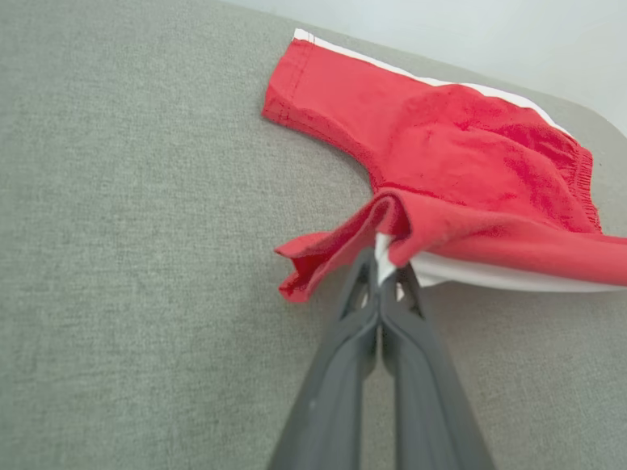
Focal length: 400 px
Operator: What's the depth to the spot at column 279, row 10 in meters? Round it. Reply in plain English.
Robot: I'd say 0.53 metres.
Operator: does the spot at column 243, row 136 exceed 0.2 metres in distance from the camera
(yes/no)
Robot: Yes.
Operator: What's the range from the camera to the spot at column 359, row 180 in meters? Round it. Reply in plain English.
Robot: Looks like 0.26 metres.
Operator: camera to the spot at column 124, row 451 longer than camera to the spot at column 266, row 302? (yes/no)
Robot: No.
Operator: What's the range from the camera to the spot at column 431, row 133 in meters? Round it. Reply in plain English.
Robot: The spot at column 431, row 133 sits about 0.29 metres away.
Operator: What is the direct line distance between the spot at column 431, row 133 and the spot at column 124, row 451 in meters? Round it. Reply in plain English.
Robot: About 0.26 metres apart.
